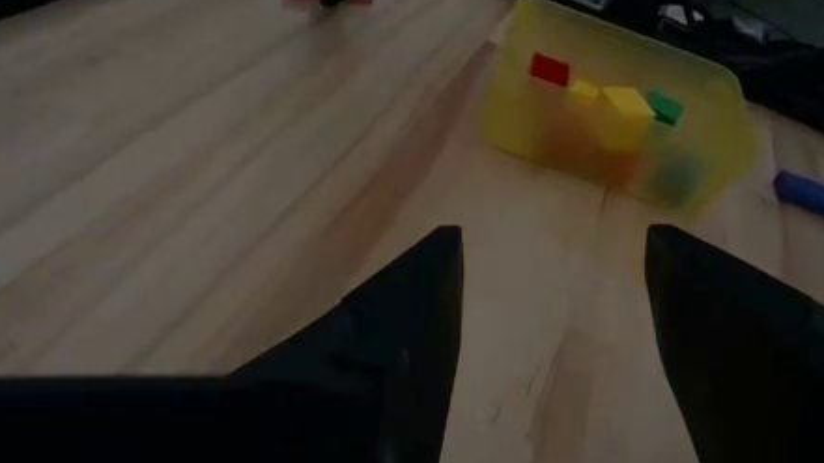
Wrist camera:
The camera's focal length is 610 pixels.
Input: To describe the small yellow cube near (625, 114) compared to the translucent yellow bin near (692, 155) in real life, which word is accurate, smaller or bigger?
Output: Smaller
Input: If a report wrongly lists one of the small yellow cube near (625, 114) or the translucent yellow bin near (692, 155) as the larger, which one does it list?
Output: The small yellow cube
